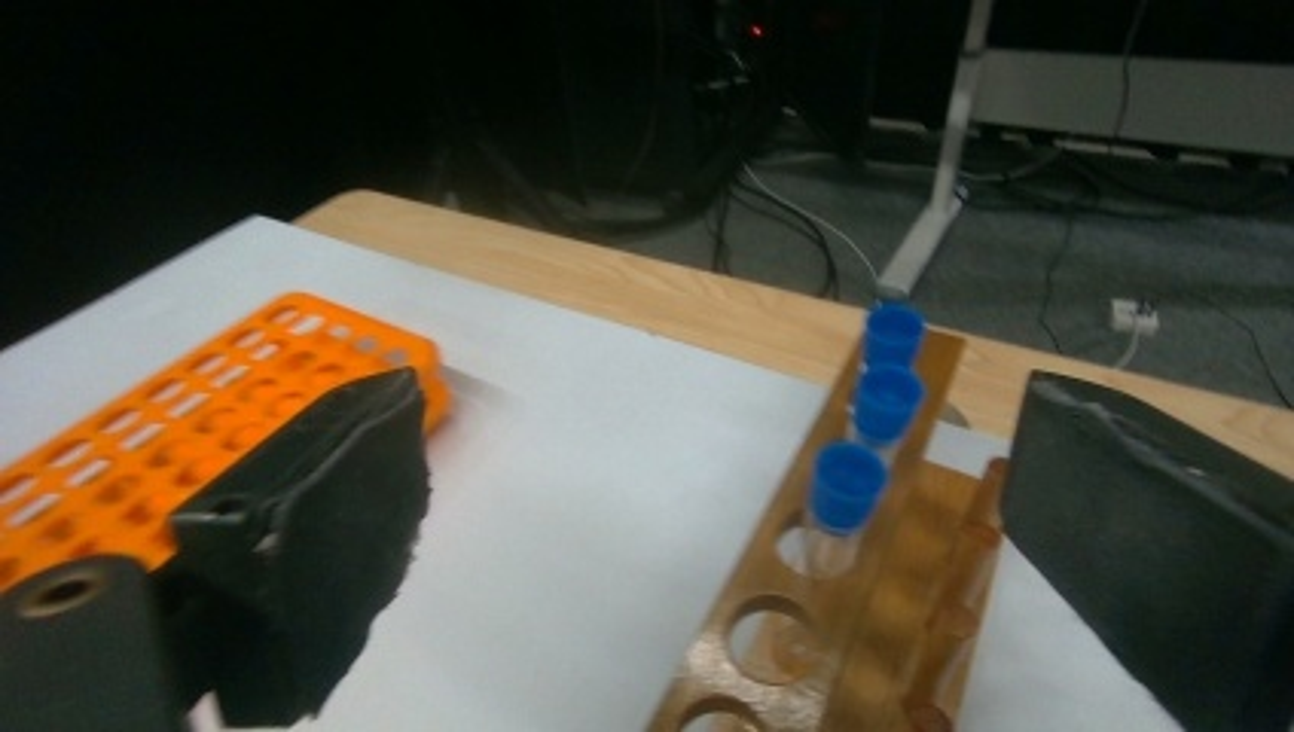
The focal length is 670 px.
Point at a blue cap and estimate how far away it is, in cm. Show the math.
Pixel: (849, 474)
Opposite edges: (823, 524), (863, 445)
Size in pixels = sqrt((863 - 823)**2 + (524 - 445)**2) = 89 px
Real size ~ 2.0 cm
Distance from the camera = focal length * real size / size in pixels = 670 * 2.0 / 89 = 15.1 cm
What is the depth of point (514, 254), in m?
0.518
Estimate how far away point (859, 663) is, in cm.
22.6
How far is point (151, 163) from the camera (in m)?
1.032
